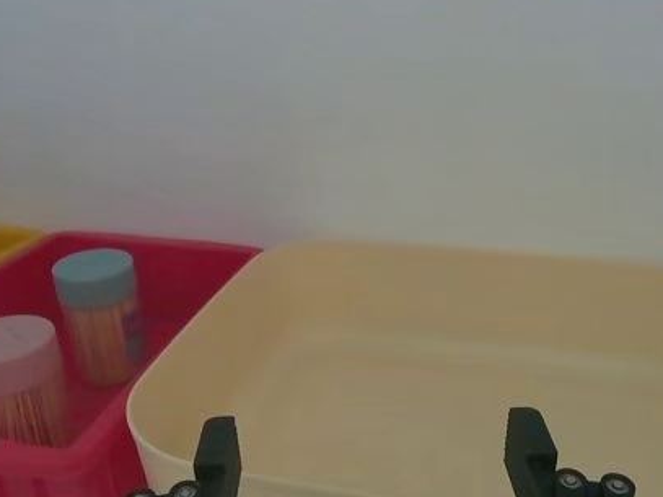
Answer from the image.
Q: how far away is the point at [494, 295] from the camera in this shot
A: 0.449 m.
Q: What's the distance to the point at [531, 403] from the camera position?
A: 0.407 m.
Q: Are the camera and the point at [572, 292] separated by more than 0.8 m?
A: No.
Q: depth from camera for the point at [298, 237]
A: 0.482 m.
